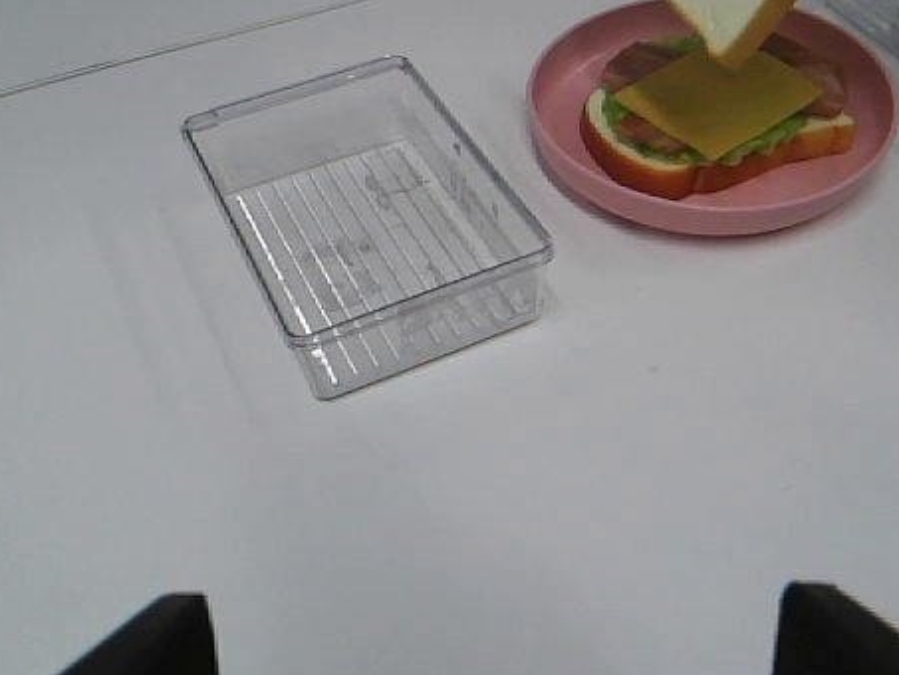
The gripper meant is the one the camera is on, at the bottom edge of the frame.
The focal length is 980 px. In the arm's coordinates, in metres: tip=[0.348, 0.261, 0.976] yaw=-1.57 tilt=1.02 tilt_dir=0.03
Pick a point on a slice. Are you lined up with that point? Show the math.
Slice: at (735, 4)
Going straight down, the gripper lands: below the image
Error right in the image ≈ 0.113 m
Error up in the image ≈ 0.385 m
Image right, in the arm's axes = (cos(yaw), sin(yaw)) = (cos(-1.57), sin(-1.57)) = (0.001, -1.000)
Image up, in the arm's axes = (-sin(yaw), cos(yaw)) = (1.000, 0.001)
Move = error right * image right + error up * image up = 0.113 * (0.001, -1.000) + 0.385 * (1.000, 0.001) = (0.385, -0.113) m
New position = tip + move = (0.348, 0.261) + (0.385, -0.113) = (0.733, 0.148) m
Length of the move = sqrt(0.385^2 + (-0.113)^2) = 0.401 m
Lined up (within 0.02 m)? 0.401 >= 0.02, so no
